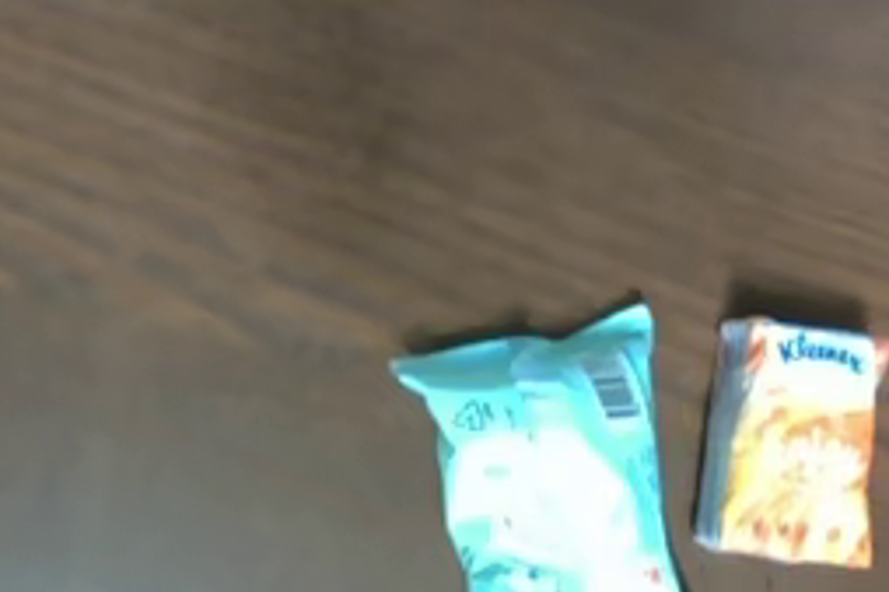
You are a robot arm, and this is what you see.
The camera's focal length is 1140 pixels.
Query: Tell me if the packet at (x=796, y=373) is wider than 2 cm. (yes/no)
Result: Yes.
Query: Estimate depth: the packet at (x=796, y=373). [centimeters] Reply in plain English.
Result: The camera sees the packet at (x=796, y=373) at a depth of 34.8 cm.
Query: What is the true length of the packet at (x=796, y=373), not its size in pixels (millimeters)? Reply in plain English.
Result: In the real world, the longest dimension of the packet at (x=796, y=373) is about 70 mm.
